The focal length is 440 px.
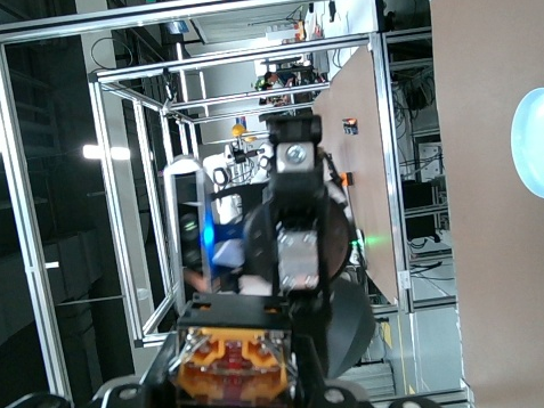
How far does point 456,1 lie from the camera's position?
1007 mm

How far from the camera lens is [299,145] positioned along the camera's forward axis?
0.713 ft

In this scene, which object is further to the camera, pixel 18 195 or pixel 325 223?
pixel 18 195

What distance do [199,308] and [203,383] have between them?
2.5 cm

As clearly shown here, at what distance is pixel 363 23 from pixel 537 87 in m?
1.324

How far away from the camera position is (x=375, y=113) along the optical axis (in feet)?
6.230

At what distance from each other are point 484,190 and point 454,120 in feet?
0.690

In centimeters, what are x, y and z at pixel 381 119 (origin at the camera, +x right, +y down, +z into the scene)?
(45.6, -35.4, 183.3)

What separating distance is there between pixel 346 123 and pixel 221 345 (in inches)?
96.38

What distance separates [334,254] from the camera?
23.7 centimetres

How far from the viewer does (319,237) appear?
0.708 ft

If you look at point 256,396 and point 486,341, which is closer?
point 256,396

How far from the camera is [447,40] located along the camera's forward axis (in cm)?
108.1

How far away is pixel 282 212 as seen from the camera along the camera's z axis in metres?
0.214

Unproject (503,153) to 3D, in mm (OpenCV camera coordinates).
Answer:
(471, -104, 892)

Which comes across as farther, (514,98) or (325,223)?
(514,98)

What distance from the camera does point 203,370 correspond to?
0.134 metres

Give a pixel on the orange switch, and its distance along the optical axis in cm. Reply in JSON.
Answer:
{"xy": [233, 364], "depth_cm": 13.5}
